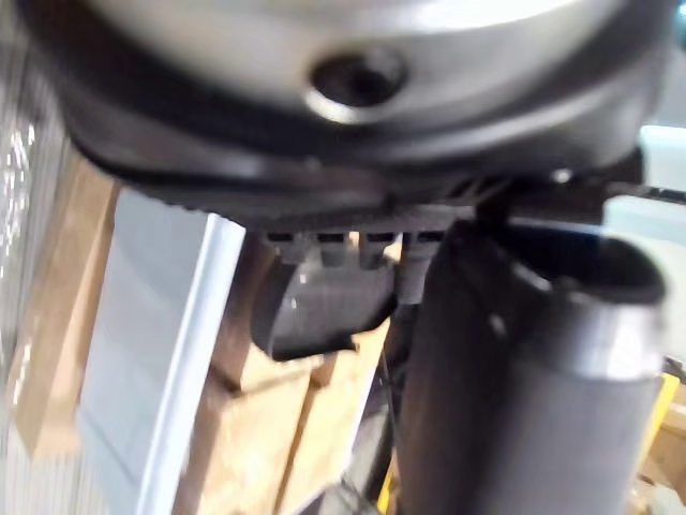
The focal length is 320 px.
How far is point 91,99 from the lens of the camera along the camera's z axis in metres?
0.044

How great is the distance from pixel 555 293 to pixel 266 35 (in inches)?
1.95

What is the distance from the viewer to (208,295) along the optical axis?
1.054ft

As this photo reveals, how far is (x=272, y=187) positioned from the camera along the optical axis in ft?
0.180

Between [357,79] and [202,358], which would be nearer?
[357,79]

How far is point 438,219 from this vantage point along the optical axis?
6.9cm

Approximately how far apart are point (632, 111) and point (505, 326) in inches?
1.38

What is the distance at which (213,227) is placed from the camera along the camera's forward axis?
0.984 ft

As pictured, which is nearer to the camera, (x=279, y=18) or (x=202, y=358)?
(x=279, y=18)

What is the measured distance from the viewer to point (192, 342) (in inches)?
13.07

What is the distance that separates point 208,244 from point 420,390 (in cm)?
28.8

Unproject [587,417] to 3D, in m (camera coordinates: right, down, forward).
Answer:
(0.032, 0.020, 0.045)

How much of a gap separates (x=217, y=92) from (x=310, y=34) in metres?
0.015

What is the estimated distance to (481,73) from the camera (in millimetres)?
41

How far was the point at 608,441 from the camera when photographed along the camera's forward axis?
0.046 m

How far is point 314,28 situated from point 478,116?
2.4cm

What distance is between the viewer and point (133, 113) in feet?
0.149

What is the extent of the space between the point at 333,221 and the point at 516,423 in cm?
5.2

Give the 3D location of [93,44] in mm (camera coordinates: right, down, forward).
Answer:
(-33, -29, 39)

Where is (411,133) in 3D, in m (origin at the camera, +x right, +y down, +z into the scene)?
(0.008, -0.021, 0.047)
